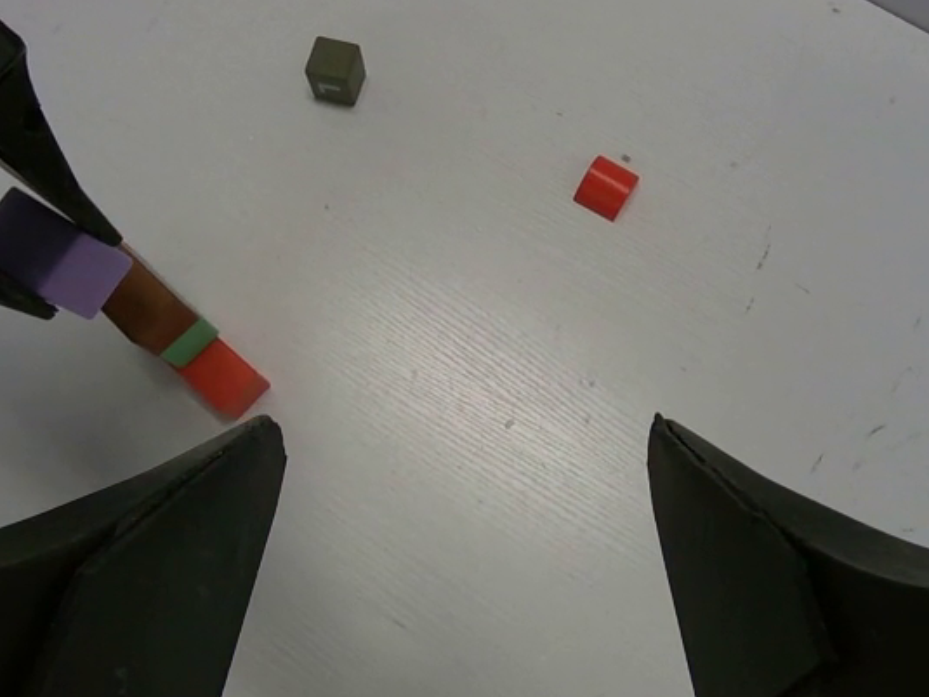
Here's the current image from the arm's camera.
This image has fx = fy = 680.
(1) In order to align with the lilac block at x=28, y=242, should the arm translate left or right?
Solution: left
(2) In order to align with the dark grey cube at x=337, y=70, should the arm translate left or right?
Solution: left
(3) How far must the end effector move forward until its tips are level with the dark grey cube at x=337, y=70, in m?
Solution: 0.339 m
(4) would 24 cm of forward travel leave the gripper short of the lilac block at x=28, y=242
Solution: no
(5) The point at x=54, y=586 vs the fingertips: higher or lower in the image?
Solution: lower
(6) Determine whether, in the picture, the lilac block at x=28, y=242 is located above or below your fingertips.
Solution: above
